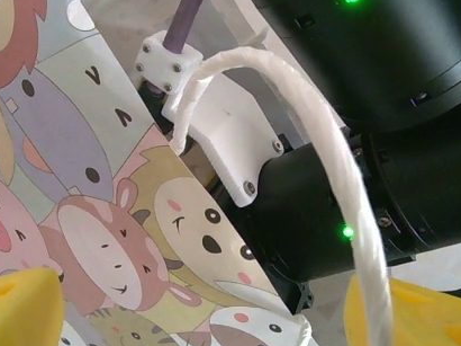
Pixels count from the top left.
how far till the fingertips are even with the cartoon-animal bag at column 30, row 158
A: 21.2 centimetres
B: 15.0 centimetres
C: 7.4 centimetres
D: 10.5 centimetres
C
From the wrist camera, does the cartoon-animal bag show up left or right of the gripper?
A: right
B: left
B
